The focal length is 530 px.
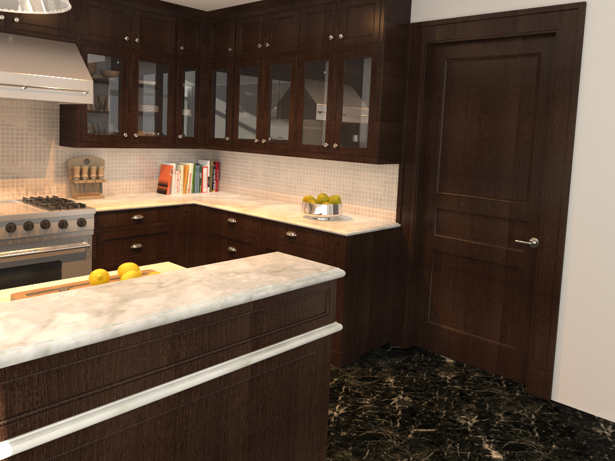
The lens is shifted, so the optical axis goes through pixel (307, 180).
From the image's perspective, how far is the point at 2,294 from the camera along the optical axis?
1.90 metres

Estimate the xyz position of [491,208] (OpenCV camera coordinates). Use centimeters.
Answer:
(121, 18, 348)

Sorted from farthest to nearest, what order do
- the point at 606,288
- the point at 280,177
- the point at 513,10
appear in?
the point at 280,177 > the point at 513,10 > the point at 606,288

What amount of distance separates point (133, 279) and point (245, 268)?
0.35m

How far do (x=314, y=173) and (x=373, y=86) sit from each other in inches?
42.3

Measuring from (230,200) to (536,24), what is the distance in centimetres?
278

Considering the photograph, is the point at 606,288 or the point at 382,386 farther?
the point at 382,386

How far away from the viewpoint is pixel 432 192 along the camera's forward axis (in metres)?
3.77

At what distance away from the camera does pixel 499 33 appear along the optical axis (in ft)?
10.9

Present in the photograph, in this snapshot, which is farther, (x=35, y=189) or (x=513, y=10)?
(x=35, y=189)

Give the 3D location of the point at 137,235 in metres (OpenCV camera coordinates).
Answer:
(-1.35, 0.44, 4.21)

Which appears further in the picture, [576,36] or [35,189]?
[35,189]

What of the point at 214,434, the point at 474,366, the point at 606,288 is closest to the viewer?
the point at 214,434

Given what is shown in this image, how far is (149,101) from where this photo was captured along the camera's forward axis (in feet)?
14.8

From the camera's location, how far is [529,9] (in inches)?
125

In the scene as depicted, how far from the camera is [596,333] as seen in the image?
3.00 m

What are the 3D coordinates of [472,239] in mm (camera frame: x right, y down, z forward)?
(1117, 398, 3592)

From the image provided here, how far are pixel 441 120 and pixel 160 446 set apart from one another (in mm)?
2926

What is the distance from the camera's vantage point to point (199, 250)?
4.55 meters

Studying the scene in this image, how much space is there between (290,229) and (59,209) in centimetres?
165

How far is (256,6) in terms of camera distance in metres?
4.40

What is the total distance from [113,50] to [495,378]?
12.2ft

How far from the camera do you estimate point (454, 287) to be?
3.69 meters
